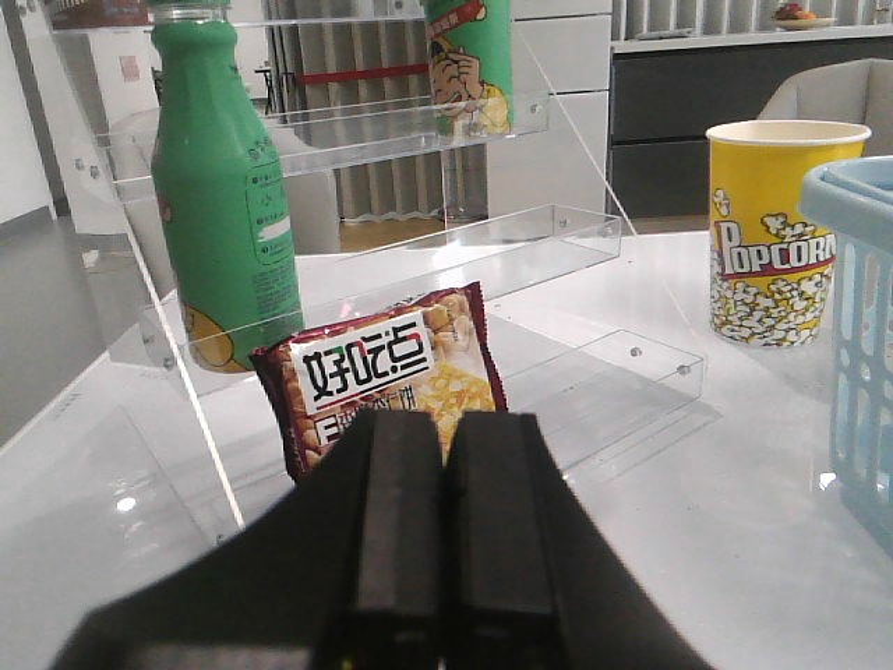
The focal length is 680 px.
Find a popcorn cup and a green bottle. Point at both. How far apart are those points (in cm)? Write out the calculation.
Popcorn cup: at (775, 229), depth ≈ 54.2 cm
Green bottle: at (223, 197), depth ≈ 34.7 cm
Gap across the image ≈ 37.1 cm
Depth gap = 54.2 - 34.7 = 19.5 cm
Straight-line distance = √(gap across the image² + depth gap²) = √(37.1² + 19.5²) = 41.9 cm
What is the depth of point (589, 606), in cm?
7.0
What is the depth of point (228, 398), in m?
0.570
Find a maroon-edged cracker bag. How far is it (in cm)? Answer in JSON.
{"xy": [384, 370], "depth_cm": 37.0}
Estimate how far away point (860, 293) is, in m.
0.346
